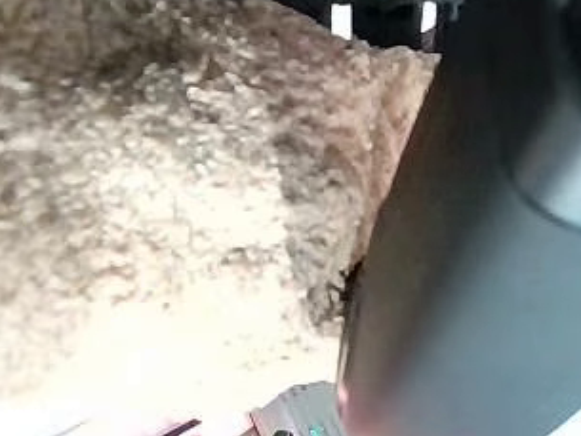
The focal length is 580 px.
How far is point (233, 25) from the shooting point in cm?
8.9

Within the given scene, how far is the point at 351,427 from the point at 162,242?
0.044 meters

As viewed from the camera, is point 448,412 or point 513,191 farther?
point 448,412

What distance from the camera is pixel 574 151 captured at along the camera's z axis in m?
0.051

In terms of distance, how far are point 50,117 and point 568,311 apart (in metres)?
0.078

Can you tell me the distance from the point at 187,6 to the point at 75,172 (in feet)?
0.103

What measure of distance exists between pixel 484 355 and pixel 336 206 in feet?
0.104

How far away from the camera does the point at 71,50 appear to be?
93 millimetres

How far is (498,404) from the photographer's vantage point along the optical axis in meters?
0.080

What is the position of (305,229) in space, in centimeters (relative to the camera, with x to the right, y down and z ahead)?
(0.3, 0.2, 9.3)

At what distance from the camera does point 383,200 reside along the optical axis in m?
0.083

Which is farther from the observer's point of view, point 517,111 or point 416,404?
point 416,404

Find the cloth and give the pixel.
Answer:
(25, 212)

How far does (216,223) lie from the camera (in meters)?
0.092

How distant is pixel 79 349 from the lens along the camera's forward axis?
98 millimetres

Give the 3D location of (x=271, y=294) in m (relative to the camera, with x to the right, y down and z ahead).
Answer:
(-0.003, 0.012, 0.096)

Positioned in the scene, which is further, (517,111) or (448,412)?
(448,412)

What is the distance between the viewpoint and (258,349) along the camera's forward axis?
10.0 centimetres
